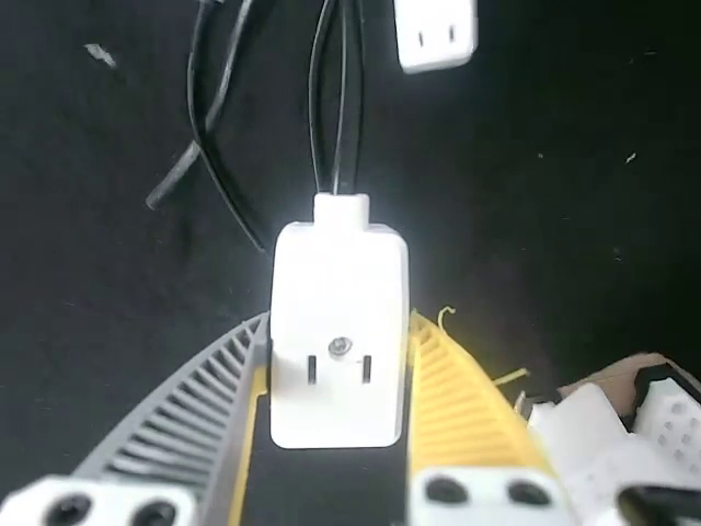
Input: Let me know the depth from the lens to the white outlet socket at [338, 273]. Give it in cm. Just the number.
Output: 12.1
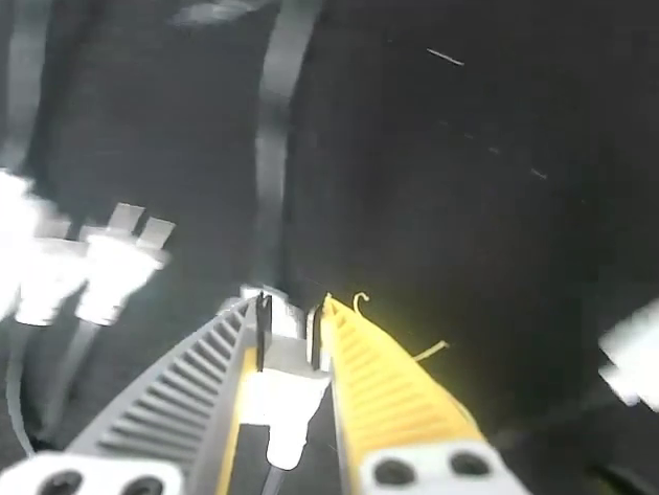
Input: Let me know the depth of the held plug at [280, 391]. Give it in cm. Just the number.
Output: 16.9
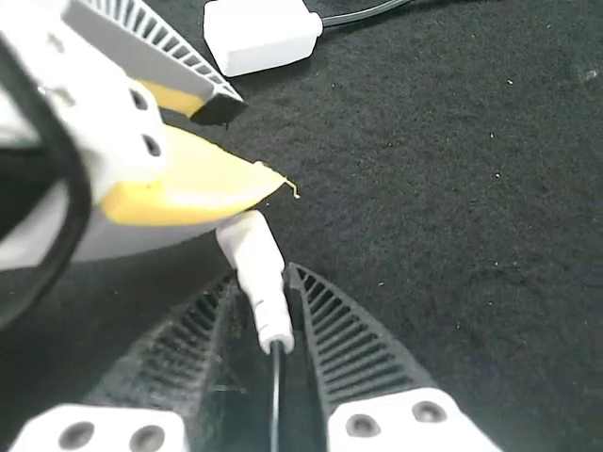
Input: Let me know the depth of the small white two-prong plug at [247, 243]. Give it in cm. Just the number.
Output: 12.7
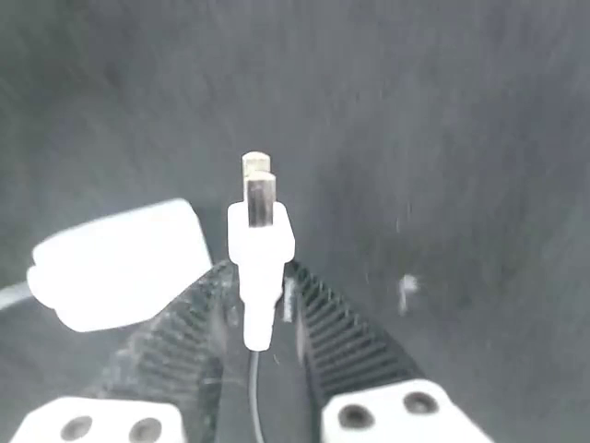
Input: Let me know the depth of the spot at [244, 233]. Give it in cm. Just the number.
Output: 11.6
